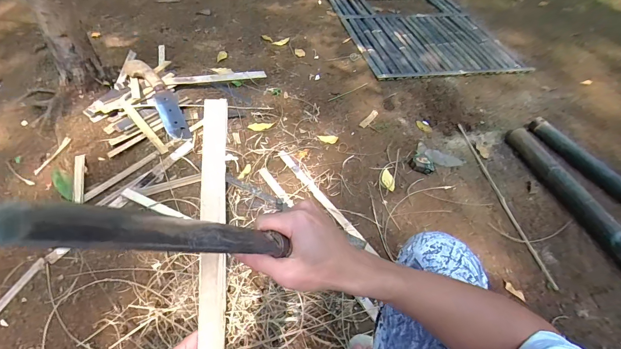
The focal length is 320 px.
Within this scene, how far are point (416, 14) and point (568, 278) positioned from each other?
1994 mm

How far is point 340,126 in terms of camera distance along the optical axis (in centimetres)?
130.8

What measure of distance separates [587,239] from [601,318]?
28.6 cm

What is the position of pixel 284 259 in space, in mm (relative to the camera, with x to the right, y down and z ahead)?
(-25, 83, 306)

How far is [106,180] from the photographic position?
992 millimetres

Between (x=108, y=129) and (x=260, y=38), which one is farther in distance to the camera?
(x=260, y=38)

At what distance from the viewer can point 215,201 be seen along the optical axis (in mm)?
303

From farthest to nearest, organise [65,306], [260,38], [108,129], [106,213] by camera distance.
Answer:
[260,38], [108,129], [65,306], [106,213]

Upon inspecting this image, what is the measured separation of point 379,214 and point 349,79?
0.81 meters

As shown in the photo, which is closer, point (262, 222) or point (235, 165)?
point (262, 222)

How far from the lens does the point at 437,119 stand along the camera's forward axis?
1410mm

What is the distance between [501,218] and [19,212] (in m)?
1.20

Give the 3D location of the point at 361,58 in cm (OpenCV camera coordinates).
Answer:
(27.6, -63.6, 172.9)

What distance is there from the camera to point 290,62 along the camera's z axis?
5.426ft

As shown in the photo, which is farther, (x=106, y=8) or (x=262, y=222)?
(x=106, y=8)

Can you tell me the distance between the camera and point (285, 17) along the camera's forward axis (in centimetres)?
201.5

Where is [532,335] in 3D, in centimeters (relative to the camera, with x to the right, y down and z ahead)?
(23.6, 17.1, 33.7)

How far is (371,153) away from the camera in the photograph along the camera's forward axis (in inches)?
47.61

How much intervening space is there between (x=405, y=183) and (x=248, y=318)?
67.7 cm

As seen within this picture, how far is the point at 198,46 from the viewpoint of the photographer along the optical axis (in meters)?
1.61

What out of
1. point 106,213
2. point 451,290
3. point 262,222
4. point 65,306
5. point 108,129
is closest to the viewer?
point 106,213

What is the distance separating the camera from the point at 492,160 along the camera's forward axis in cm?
124.6

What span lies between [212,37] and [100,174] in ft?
3.44
